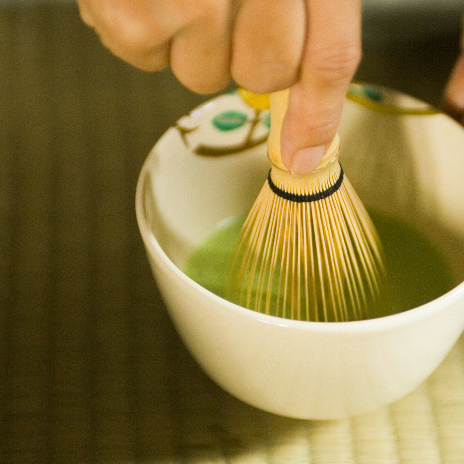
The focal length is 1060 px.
Prompt: Verify: width of the bamboo tea whisk at pixel (308, 242) > 3.6 cm?
Response: yep

Prompt: please estimate depth for the black thread on whisk at pixel (306, 197)
Give it in centimeters. Number only.
Response: 33.0

Prompt: What distance is there between the bamboo tea whisk at pixel (308, 242) and the black thread on whisk at pixel (306, 197), in centimeters? Number only.
Response: 2.1

Prompt: How far back from the lens is the bamboo tea whisk at pixel (308, 242), in centimeters? Number only.
Response: 34.5

